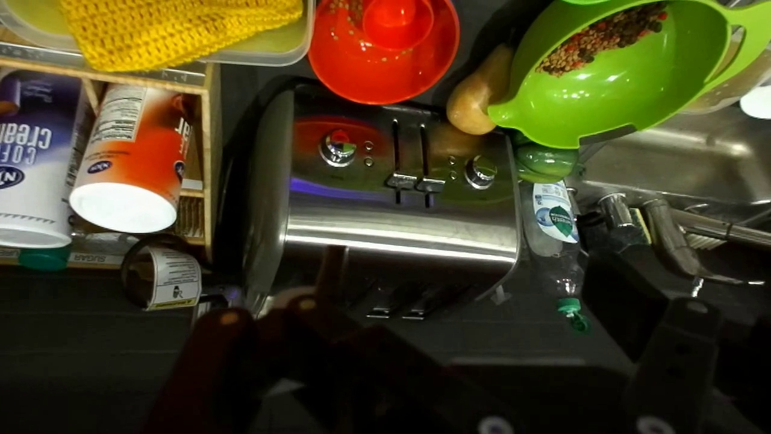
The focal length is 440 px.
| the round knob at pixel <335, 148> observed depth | 44 centimeters. |
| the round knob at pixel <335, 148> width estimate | 3 centimeters. |
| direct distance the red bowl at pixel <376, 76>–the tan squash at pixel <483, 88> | 11 centimeters. |
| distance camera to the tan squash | 46 centimeters. |
